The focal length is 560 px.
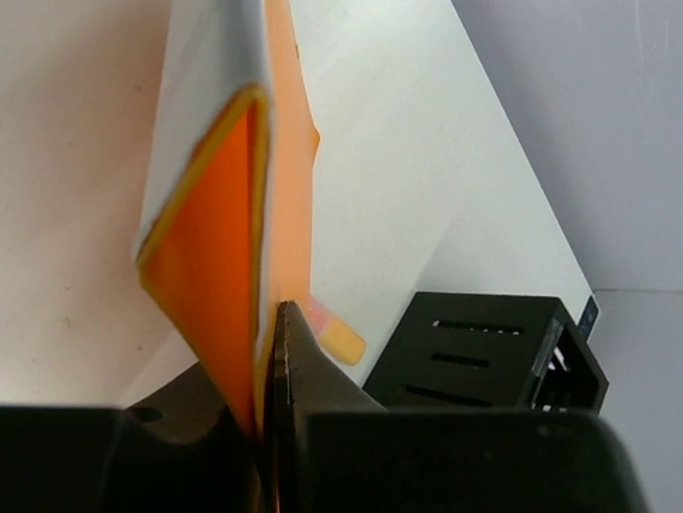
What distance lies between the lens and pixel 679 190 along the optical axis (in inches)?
23.84

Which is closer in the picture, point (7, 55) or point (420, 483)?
point (420, 483)

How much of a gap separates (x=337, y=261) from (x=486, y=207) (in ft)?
0.70

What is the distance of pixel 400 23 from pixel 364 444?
50.6 centimetres

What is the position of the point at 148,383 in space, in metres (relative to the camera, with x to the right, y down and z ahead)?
(-0.116, 0.076, 0.325)

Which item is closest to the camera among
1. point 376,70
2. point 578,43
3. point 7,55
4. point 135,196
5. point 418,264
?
point 7,55

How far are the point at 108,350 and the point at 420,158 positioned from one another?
316mm

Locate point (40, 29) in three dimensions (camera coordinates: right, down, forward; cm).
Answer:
(-16.3, -12.3, 28.6)

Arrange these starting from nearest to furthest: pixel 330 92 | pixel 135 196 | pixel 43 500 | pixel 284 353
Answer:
pixel 43 500
pixel 284 353
pixel 135 196
pixel 330 92

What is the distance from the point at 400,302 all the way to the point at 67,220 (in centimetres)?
28.1

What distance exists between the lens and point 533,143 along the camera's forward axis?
0.65 m

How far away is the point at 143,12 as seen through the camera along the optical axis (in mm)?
327

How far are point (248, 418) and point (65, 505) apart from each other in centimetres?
4.6

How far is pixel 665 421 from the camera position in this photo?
606 millimetres

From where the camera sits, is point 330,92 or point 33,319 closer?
point 33,319

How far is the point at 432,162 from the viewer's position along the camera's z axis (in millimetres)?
516

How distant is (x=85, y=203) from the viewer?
0.990 feet

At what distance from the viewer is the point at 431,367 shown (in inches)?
16.58

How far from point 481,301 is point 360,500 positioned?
16.71 inches

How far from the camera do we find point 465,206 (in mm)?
550

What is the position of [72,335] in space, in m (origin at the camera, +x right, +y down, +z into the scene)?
(-0.149, 0.044, 0.296)

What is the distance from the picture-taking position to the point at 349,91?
1.459ft

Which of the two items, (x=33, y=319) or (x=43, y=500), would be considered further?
(x=33, y=319)
